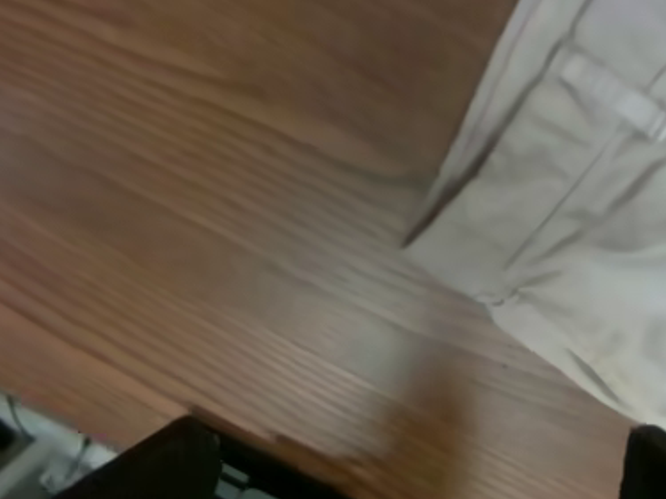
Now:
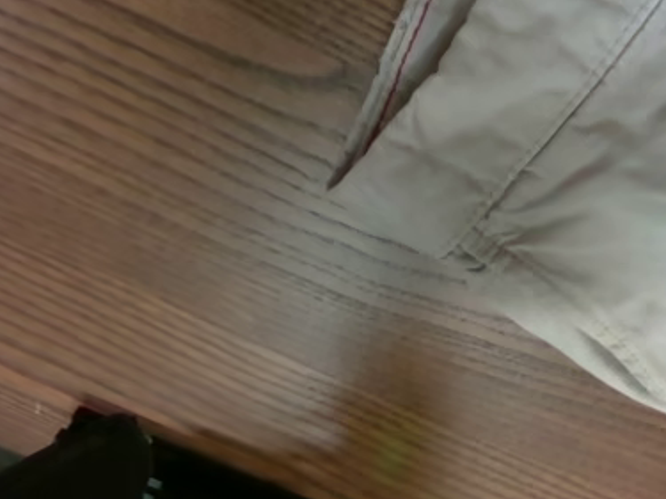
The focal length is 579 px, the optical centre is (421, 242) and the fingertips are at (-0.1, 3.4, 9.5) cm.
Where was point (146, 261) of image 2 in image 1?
[261, 299]
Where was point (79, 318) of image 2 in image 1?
[201, 341]
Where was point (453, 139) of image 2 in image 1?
[486, 219]
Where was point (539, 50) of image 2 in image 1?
[538, 166]
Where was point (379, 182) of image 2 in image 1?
[437, 245]
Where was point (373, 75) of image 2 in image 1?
[434, 177]
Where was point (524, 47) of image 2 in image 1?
[530, 164]
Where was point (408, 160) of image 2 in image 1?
[457, 231]
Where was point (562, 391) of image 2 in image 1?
[557, 404]
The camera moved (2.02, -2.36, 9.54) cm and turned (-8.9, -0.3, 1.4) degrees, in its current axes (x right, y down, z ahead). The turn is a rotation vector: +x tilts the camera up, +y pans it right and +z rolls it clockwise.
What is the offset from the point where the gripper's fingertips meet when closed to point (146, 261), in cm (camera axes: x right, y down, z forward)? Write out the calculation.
Same point in image 1: (261, 299)
Lens distortion: small
Corrected for the turn = (261, 299) rotated by (8.9, 0.3, -1.4) degrees = (265, 213)
Disparity in x = 265 - 146 = 119 px
Pixels from centre = 265 - 421 = -156 px
Depth = (focal length × move right - pixels from centre × move ahead) / disparity = (579 × 2.02 - (-156) × 9.54) / 119 = (1169.58 - (-1488.24)) / 119 = 2657.82 / 119 = 22.3 cm
Right of the camera = (x - centre x) × depth / focal length = (146 - 421) × 22.3 / 579 = -10.6 cm
Down from the camera = (y - centre y) × depth / focal length = (261 - 242) × 22.3 / 579 = 0.7 cm
From the fingertips = (right, down, depth) - fingertips = (-10.6, 0.7, 22.3) - (-0.1, 3.4, 9.5) = (-10.5, -2.7, 12.8) cm
Between the fingers? no
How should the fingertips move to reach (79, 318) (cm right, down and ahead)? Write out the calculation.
Same point in image 1: (201, 341)
Lens distortion: small
Corrected for the turn = (201, 341) rotated by (8.9, 0.3, -1.4) degrees = (209, 255)
Disparity in x = 209 - 79 = 130 px
Pixels from centre = 209 - 421 = -212 px
Depth = (focal length × move right - pixels from centre × move ahead) / disparity = (579 × 2.02 - (-212) × 9.54) / 130 = (1169.58 - (-2022.48)) / 130 = 3192.06 / 130 = 24.6 cm
Right of the camera = (x - centre x) × depth / focal length = (79 - 421) × 24.6 / 579 = -14.5 cm
Down from the camera = (y - centre y) × depth / focal length = (318 - 242) × 24.6 / 579 = 3.2 cm
From the fingertips = (right, down, depth) - fingertips = (-14.5, 3.2, 24.6) - (-0.1, 3.4, 9.5) = (-14.4, -0.2, 15.1) cm
Between the fingers? no
